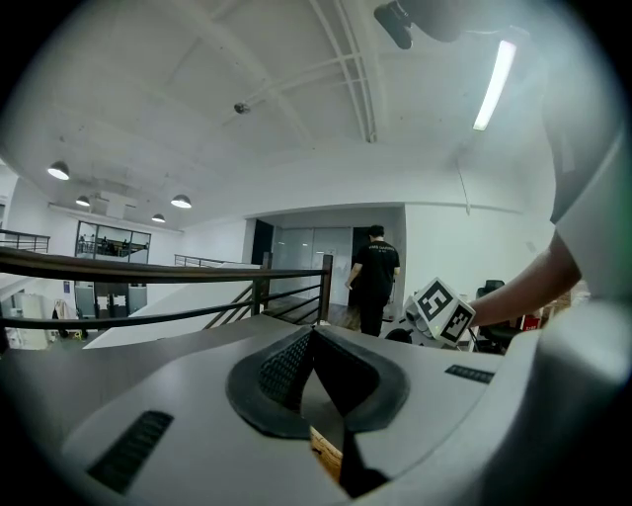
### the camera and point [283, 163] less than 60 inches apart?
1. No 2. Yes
1

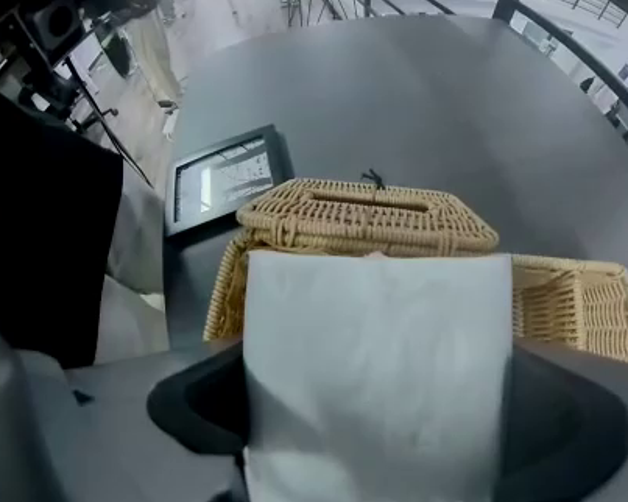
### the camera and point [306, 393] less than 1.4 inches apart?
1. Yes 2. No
2

